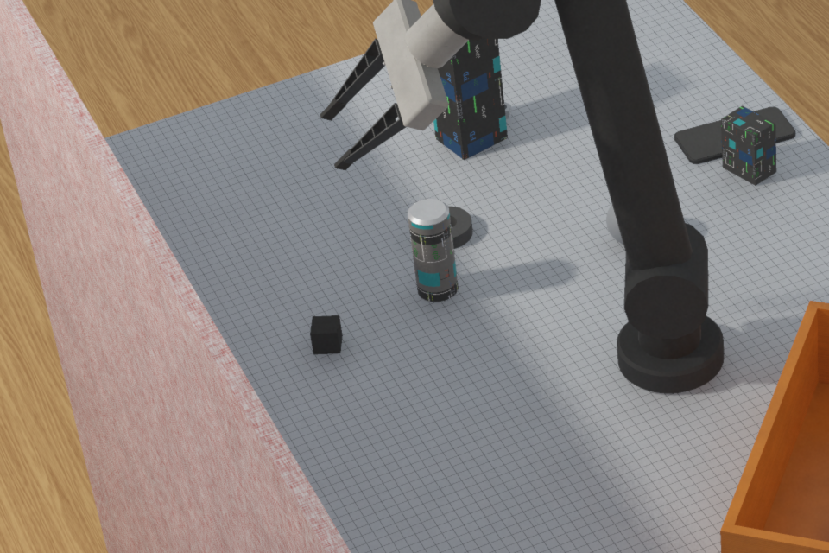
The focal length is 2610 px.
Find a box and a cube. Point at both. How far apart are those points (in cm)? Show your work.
Box: pixel (749, 145), depth ≈ 344.7 cm
Cube: pixel (325, 334), depth ≈ 328.1 cm
Difference in the image plane ≈ 60.5 cm
Depth difference = 344.7 - 328.1 = 16.6 cm
Distance = √(difference in the image plane² + depth difference²) = √(60.5² + 16.6²) = 62.7 cm
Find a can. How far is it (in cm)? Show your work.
Location: (433, 251)
Opposite edges: (413, 253), (453, 248)
Span in pixels = √((453 - 413)² + (253 - 248)²) = 40 px
Actual span ≈ 5.1 cm
Distance from the camera = focal length × actual span / span in pixels = 2610 × 5.1 / 40 = 332.8 cm
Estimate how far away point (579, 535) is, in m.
3.00
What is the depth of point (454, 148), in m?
3.60
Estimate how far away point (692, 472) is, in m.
3.07
